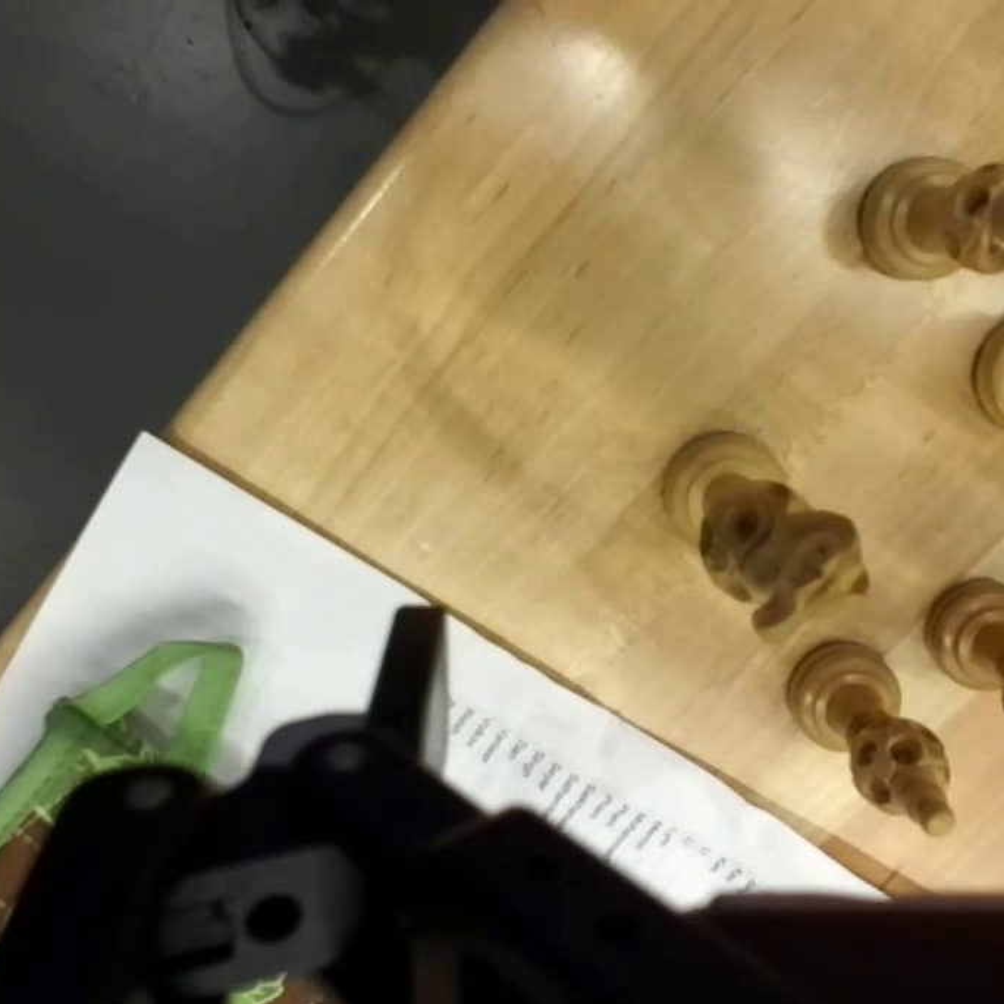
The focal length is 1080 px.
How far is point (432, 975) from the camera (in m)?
0.094
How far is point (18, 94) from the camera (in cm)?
118.5
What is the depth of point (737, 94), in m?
0.247
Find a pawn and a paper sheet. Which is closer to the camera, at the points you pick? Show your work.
Pawn: at (953, 217), depth ≈ 21.1 cm
Paper sheet: at (197, 567), depth ≈ 27.4 cm
Depths: 21.1 < 27.4
Answer: pawn
